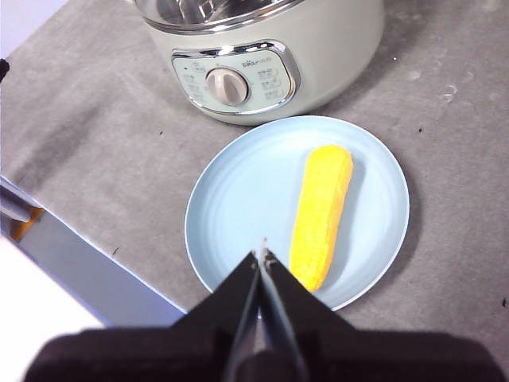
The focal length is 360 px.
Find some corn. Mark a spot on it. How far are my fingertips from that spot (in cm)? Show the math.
Where the fingertips would meet: at (260, 259), depth ≈ 13.4 cm
Corn: at (329, 165), depth ≈ 30.6 cm
Forward = object depth − fingertip depth = 30.6 − 13.4 = 17.2 cm
Right of the fingertips ≈ 5.9 cm
Down from the fingertips ≈ -4.7 cm
Distance = √(forward² + right² + down²) = √(17.2² + 5.9² + (-4.7)²) = 18.8 cm
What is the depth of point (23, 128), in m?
0.550
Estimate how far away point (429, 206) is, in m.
0.304
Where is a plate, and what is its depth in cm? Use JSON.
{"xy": [244, 196], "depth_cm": 36.0}
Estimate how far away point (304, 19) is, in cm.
29.2
